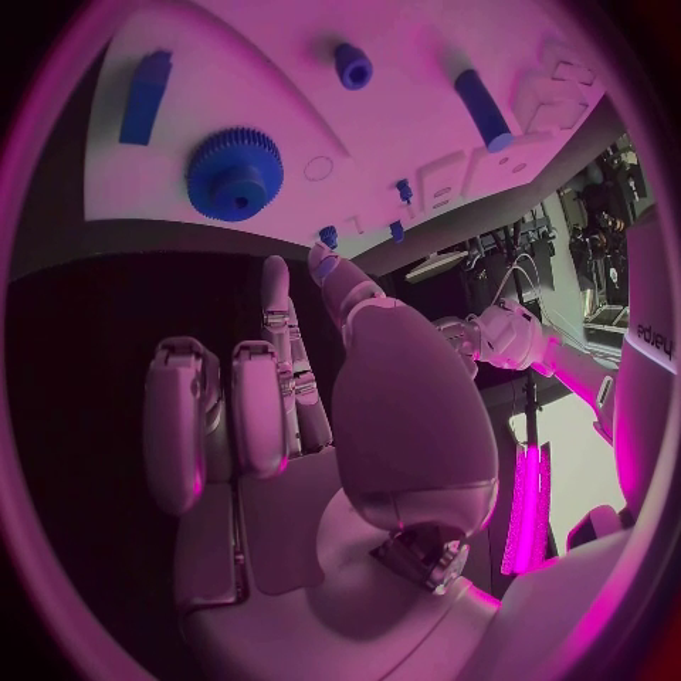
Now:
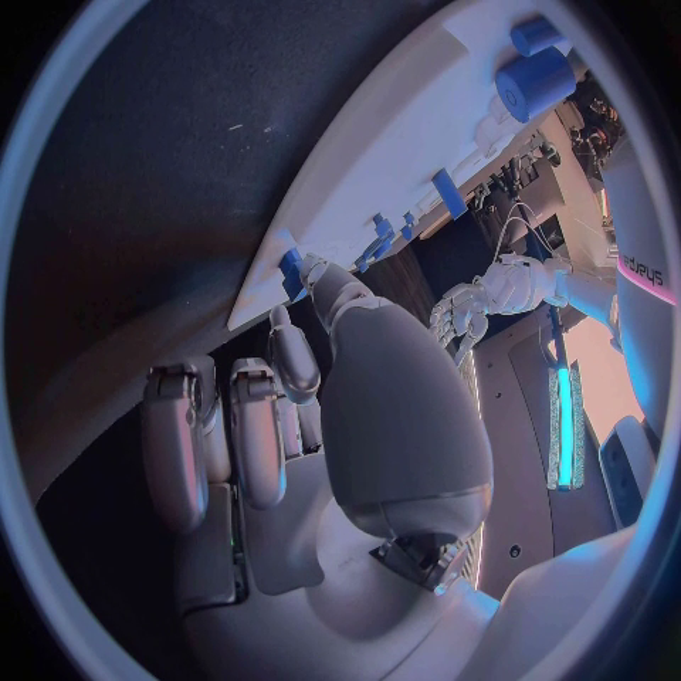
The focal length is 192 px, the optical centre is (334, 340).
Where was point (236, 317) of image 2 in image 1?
[104, 169]
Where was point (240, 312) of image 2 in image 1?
[111, 164]
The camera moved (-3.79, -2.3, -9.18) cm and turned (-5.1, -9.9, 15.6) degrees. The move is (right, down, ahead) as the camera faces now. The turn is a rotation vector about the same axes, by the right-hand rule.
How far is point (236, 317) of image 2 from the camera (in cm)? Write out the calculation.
In image 1: (104, 169)
Lens distortion: too large to triangulate
Estimated depth ≈ 14.1 cm
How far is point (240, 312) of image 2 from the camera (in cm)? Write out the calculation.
In image 1: (111, 164)
Lens distortion: too large to triangulate
Estimated depth ≈ 14.1 cm
